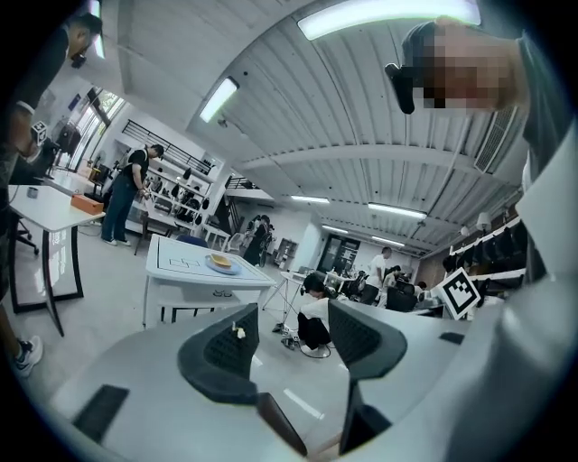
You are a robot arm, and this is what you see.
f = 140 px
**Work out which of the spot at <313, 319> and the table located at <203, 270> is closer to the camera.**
table located at <203, 270>

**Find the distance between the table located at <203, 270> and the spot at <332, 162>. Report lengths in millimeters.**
2684

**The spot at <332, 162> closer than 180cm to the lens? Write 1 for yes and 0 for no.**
0

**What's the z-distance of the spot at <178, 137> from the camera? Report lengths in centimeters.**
466.5

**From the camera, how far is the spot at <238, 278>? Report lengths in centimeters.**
75.4

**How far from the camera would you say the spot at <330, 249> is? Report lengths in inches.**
193.7

